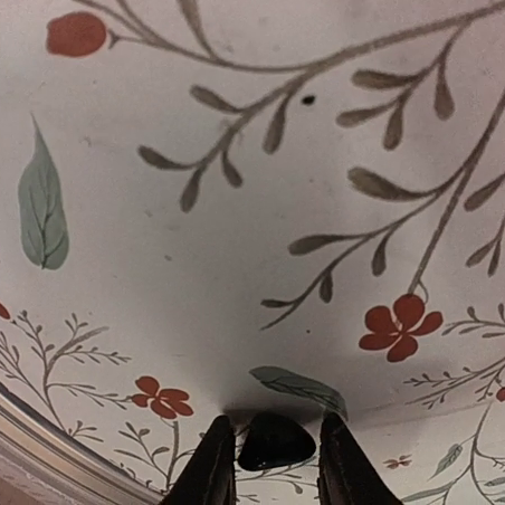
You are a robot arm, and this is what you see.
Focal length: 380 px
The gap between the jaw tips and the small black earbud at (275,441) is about 0.4cm.
